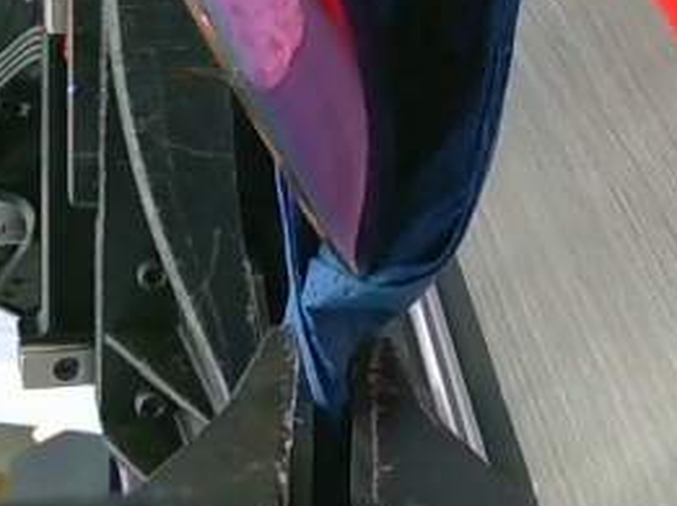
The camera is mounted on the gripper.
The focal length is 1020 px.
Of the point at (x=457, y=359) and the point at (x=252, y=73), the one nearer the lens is the point at (x=252, y=73).
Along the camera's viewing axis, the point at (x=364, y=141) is 10 centimetres out.
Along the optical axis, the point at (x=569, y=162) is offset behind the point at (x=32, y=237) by 27 centimetres.
